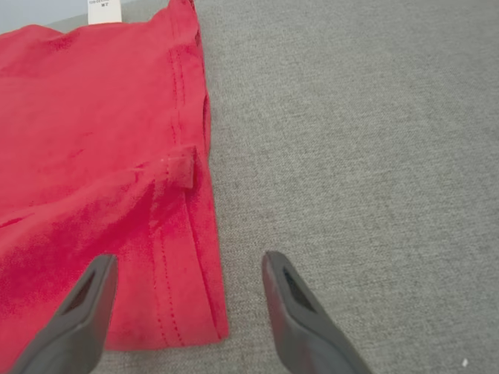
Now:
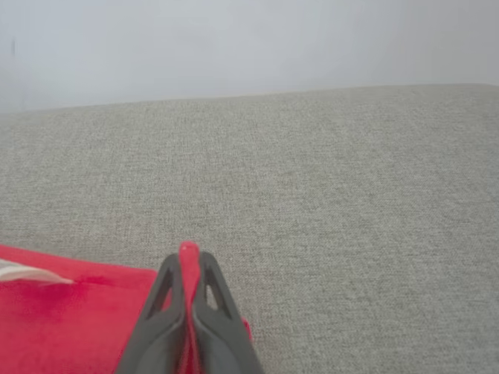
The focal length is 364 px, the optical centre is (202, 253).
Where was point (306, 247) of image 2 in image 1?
[256, 44]
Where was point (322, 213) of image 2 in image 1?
[269, 26]
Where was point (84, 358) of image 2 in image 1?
[113, 112]
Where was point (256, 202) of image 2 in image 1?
[222, 29]
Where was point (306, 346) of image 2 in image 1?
[253, 89]
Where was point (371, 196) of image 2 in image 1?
[306, 12]
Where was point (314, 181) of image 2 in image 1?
[264, 11]
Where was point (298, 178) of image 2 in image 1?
[253, 11]
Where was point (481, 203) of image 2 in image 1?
[389, 4]
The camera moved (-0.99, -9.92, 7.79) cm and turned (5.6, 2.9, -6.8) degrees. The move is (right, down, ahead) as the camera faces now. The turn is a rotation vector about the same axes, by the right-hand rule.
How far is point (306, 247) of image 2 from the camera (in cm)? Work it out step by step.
In image 1: (256, 44)
Lens distortion: small
Corrected for the turn = (256, 44) rotated by (-5.6, -2.9, 6.8) degrees = (256, 96)
Disparity in y = 96 − 247 = -151 px
Pixels from centre = 96 − 253 = -157 px
Depth = (focal length × move down − pixels from centre × move ahead) ÷ disparity = (364 × (-9.92) − (-157) × 7.79) ÷ (-151) = (-3610.88 − (-1223.03)) ÷ (-151) = -2387.85 ÷ (-151) = 15.8 cm
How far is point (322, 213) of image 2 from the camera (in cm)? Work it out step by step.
In image 1: (269, 26)
Lens distortion: small
Corrected for the turn = (269, 26) rotated by (-5.6, -2.9, 6.8) degrees = (270, 82)
Disparity in y = 82 − 213 = -131 px
Pixels from centre = 82 − 253 = -171 px
Depth = (focal length × move down − pixels from centre × move ahead) ÷ disparity = (364 × (-9.92) − (-171) × 7.79) ÷ (-131) = (-3610.88 − (-1332.09)) ÷ (-131) = -2278.79 ÷ (-131) = 17.4 cm
